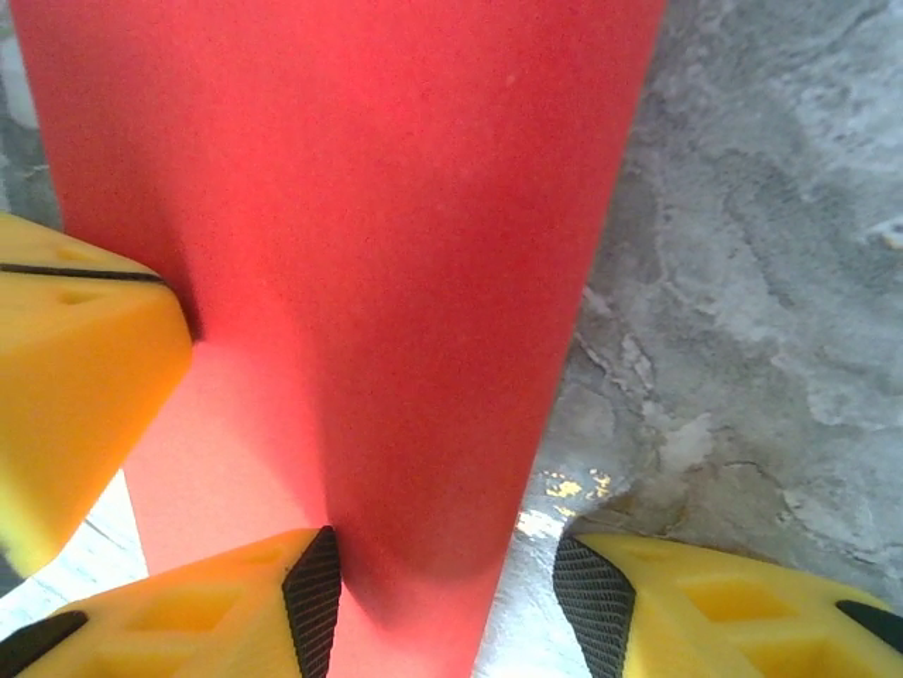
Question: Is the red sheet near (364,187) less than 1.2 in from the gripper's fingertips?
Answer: No.

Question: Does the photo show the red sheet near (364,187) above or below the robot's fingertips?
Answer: Above.

